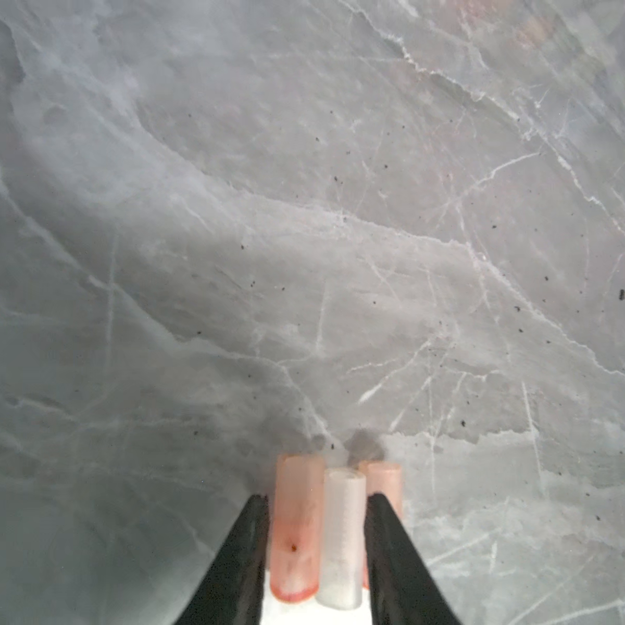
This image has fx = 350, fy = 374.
how much the gripper must go left-right, up-down and front-back for touching the whitish cap at (342, 535)? Round it. The displacement from the fingertips to the whitish cap at (342, 535) in the end-effector frame is 1 cm to the right, 2 cm down and 1 cm forward.
